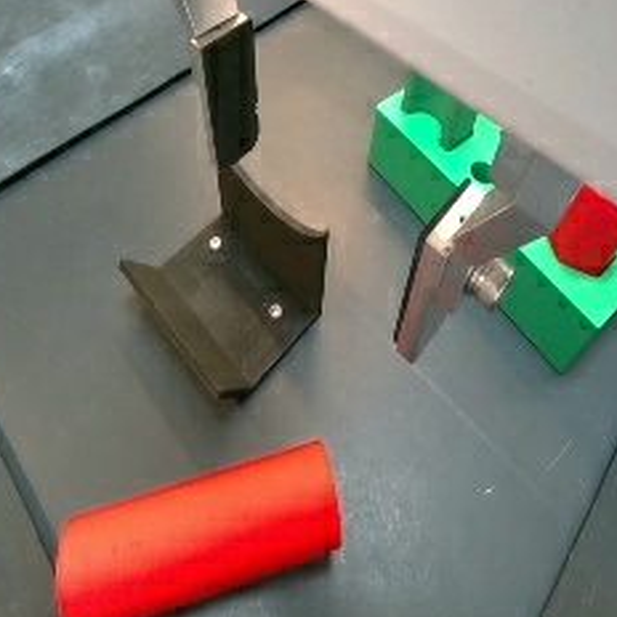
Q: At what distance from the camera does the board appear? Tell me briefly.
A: It's about 37.4 cm away.
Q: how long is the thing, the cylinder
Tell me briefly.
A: I'd put the cylinder at 15.2 cm.
